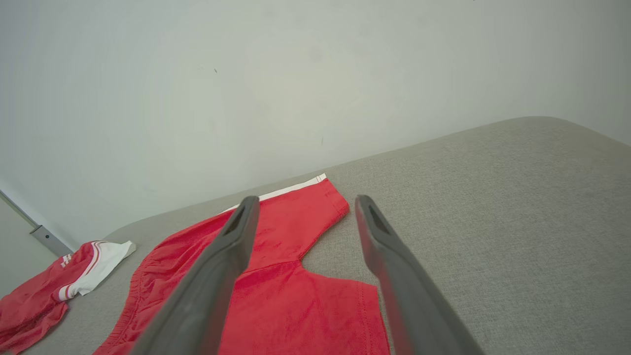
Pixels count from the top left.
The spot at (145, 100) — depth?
Around 0.597 meters.
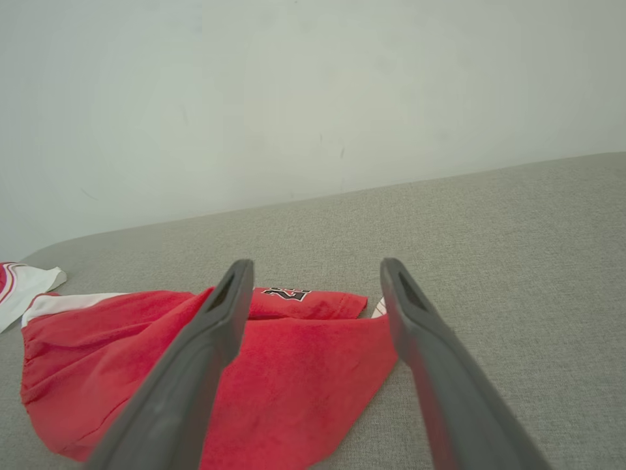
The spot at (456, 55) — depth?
Around 0.461 meters.
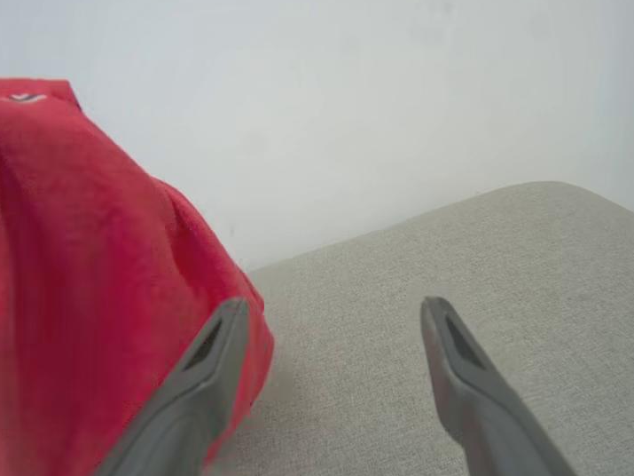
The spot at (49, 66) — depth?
Around 0.549 meters.
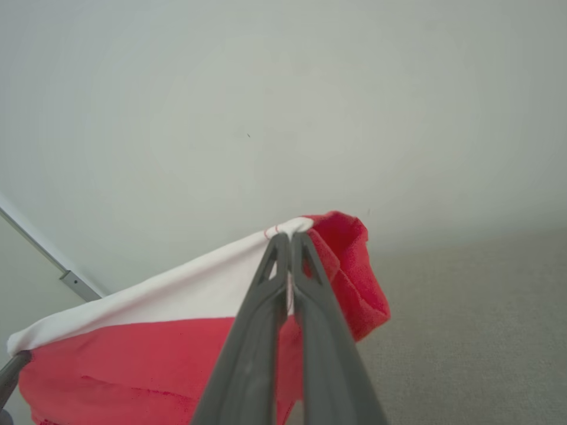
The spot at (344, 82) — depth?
Around 0.476 meters.
